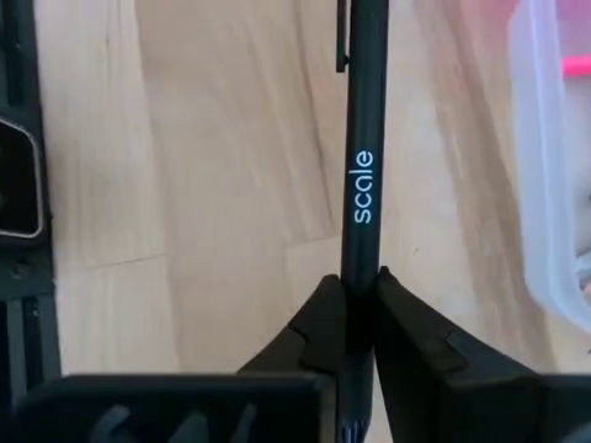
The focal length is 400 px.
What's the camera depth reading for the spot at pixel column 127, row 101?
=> 158 mm
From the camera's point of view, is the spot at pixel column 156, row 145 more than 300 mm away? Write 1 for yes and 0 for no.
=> 0
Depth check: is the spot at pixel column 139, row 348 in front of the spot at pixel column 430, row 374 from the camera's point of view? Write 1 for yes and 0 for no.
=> 0
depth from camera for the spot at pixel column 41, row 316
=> 148 mm
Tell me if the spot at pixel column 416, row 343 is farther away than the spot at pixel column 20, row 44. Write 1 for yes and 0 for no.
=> 0
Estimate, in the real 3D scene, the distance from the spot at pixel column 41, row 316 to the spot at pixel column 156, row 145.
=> 74 mm
